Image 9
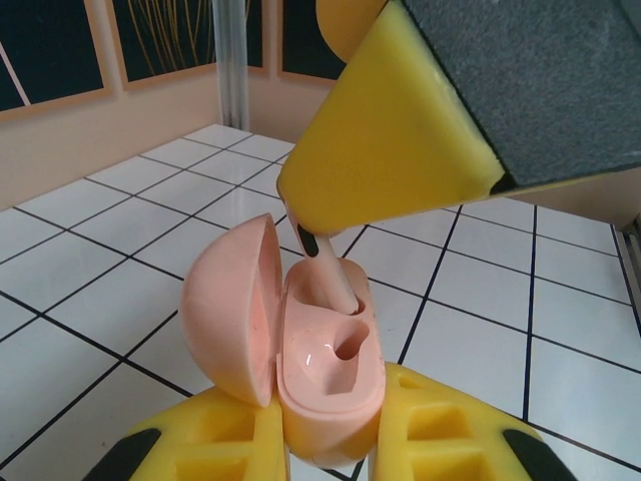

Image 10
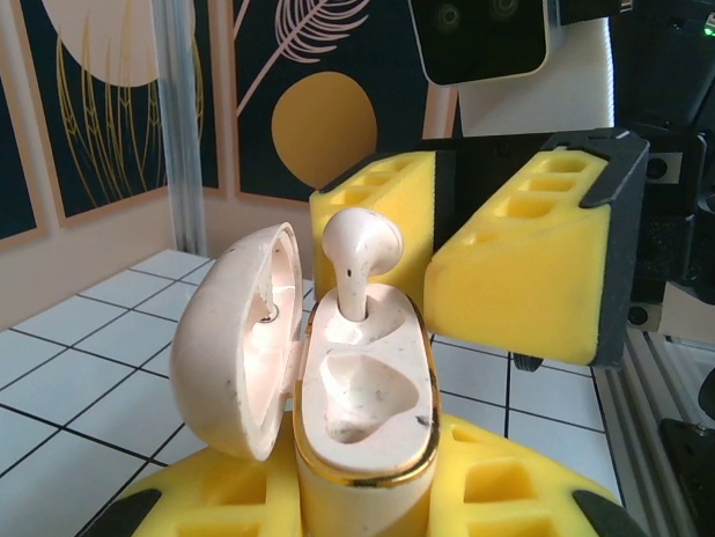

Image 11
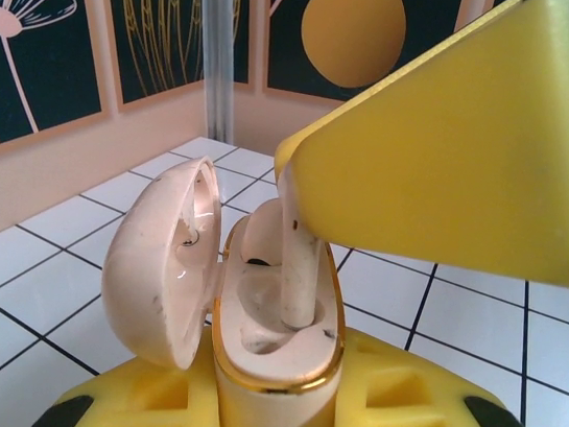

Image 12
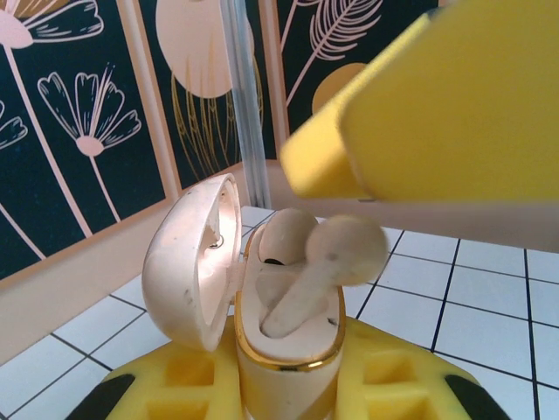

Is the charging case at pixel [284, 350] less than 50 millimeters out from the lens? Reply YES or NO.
NO.
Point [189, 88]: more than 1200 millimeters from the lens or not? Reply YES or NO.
NO.
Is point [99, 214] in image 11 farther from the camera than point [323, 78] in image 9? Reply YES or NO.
NO.
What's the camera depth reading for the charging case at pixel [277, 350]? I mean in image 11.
Roughly 68 millimeters.
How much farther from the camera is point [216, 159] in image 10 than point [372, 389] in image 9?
722 millimeters.
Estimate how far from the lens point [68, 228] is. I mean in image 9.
Roughly 461 millimeters.
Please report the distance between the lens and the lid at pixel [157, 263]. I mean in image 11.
Roughly 58 millimeters.
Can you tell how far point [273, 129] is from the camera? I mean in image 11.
Roughly 819 millimeters.
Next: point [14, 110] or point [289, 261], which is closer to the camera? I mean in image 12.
Point [289, 261].
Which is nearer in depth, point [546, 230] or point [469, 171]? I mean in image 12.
Point [469, 171].
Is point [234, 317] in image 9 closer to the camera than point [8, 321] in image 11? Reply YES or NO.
YES.
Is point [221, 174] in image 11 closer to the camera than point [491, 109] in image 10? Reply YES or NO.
NO.
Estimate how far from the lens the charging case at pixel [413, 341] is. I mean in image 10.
Roughly 83 millimeters.
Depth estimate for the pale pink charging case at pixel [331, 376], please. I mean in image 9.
Roughly 76 millimeters.
